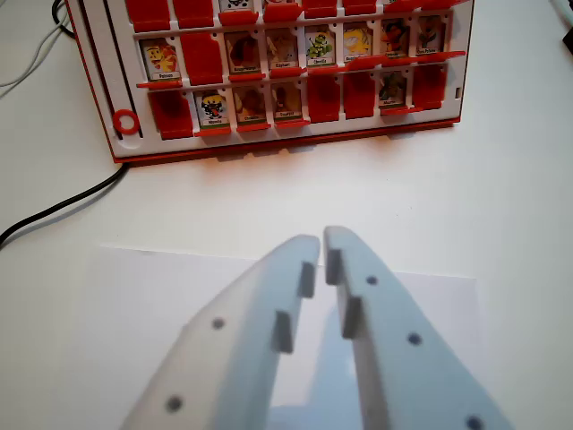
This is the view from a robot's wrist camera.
Question: How much distance separates the camera from the point at (36, 27)? Answer in meters. Return JSON.
Answer: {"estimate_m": 0.338}

Question: Distance of the point at (90, 170) from the lens? Answer in meters. Return JSON.
Answer: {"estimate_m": 0.267}

Question: Find the depth of the point at (330, 309). Answer in meters. Return JSON.
Answer: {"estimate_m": 0.225}

